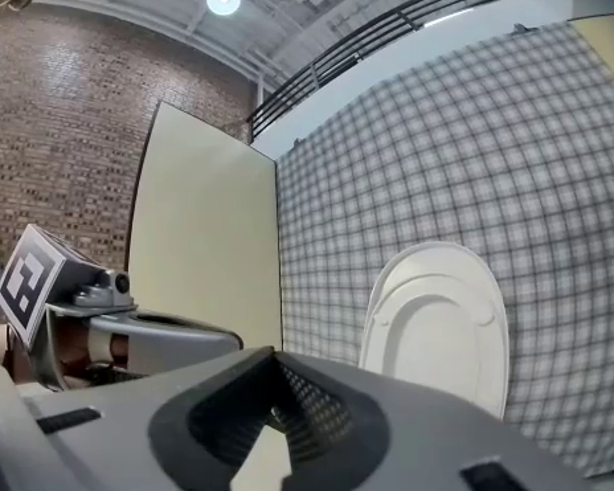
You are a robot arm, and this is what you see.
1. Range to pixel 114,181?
60.1 in
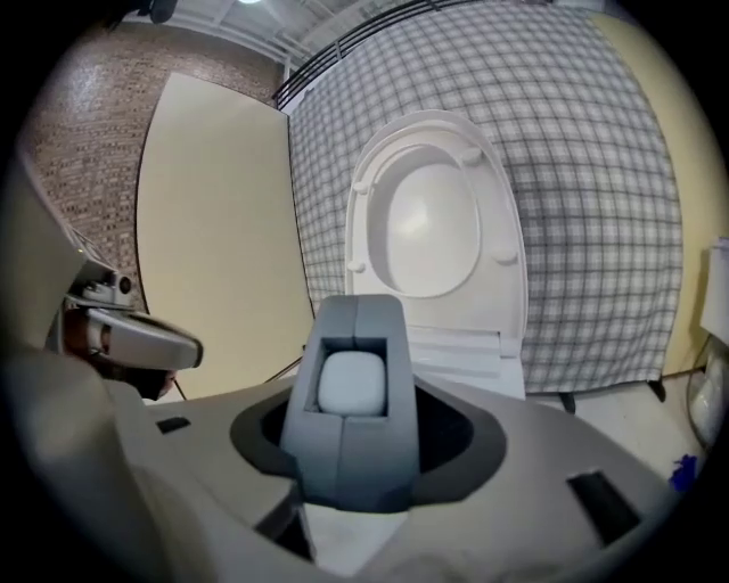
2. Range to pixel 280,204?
37.9 in
